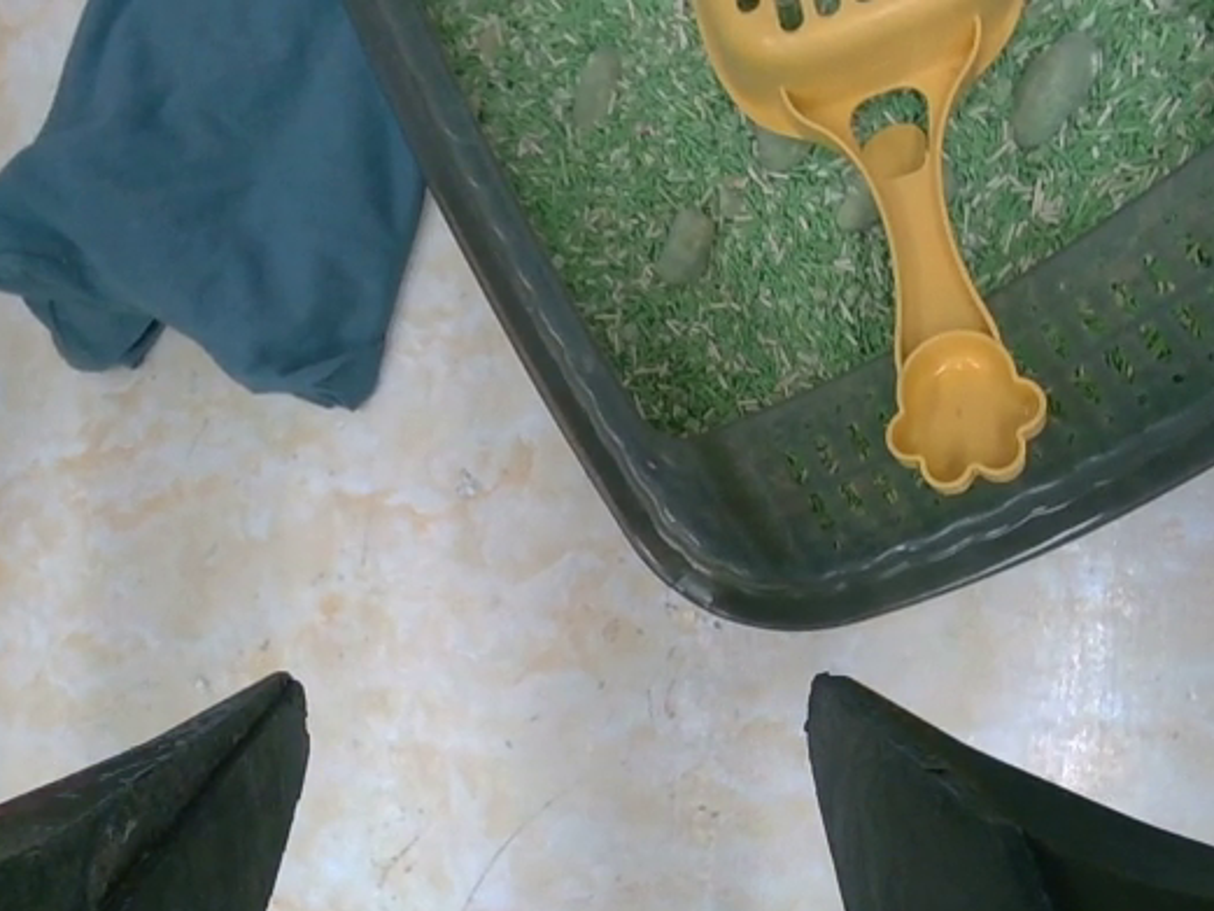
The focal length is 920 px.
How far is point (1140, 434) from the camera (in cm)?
25.0
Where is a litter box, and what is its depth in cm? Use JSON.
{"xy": [1173, 336], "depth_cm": 24.6}
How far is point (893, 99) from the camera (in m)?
0.296
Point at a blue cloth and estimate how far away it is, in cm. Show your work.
Pixel: (220, 187)
Edges: (16, 157), (418, 215)
Size in the image = √((418 - 16)² + (215 - 157)²) = 406 px
Physical size ≈ 17.6 cm
Distance from the camera = focal length · physical size / size in the image = 920 · 17.6 / 406 = 39.9 cm
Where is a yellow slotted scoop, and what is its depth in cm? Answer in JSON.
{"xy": [800, 64], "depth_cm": 27.9}
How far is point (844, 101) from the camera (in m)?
0.290
